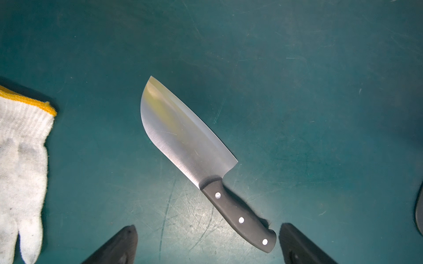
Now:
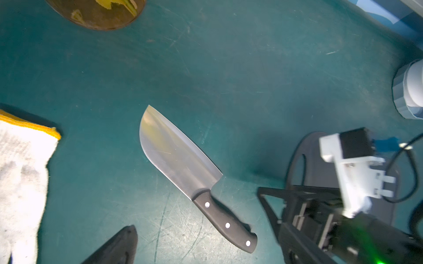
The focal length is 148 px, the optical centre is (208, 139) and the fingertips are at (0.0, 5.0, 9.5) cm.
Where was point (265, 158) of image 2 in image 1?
[292, 143]
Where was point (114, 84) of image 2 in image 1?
[110, 51]
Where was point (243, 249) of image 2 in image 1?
[259, 247]
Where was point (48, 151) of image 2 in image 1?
[44, 128]
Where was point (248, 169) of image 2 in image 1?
[270, 156]
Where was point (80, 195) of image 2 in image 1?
[80, 177]
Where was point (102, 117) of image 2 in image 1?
[100, 90]
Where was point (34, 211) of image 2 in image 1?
[36, 190]
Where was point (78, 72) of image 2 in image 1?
[71, 37]
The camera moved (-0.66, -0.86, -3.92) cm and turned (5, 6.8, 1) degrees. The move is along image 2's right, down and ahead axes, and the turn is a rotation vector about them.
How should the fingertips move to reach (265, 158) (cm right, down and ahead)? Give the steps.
Match in image 1: (292, 143)
Lens distortion: small
Without the rotation = (292, 143) rotated by (-5, -6.8, -1) degrees = (271, 154)
Parallax in x = 271 - 265 = 6 px, too small to triangulate
Estimated depth ≈ 26.5 cm
Right of the camera ≈ 10.2 cm
Down from the camera ≈ 3.2 cm
Offset = (right, down, depth) - fingertips = (10.2, 3.2, 26.5) - (0.0, 5.0, 9.5) = (10.2, -1.8, 17.0) cm
Between the fingers? no
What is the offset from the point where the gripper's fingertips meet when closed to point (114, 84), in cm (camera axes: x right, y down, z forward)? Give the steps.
Match in image 1: (110, 51)
Lens distortion: small
Without the rotation = (110, 51) rotated by (-5, -6.8, -1) degrees = (87, 63)
Parallax in x = 87 - 114 = -27 px
Pixels from centre = 87 - 208 = -121 px
Depth = (focal length · move right - pixels from centre · move ahead) / parallax = (148 · (-0.66) - (-121) · (-3.92)) / (-27) = (-97.68 - 474.32) / (-27) = -572 / (-27) = 21.2 cm
Right of the camera ≈ -13.5 cm
Down from the camera ≈ -7.4 cm
Offset = (right, down, depth) - fingertips = (-13.5, -7.4, 21.2) - (0.0, 5.0, 9.5) = (-13.5, -12.4, 11.7) cm
Between the fingers? no
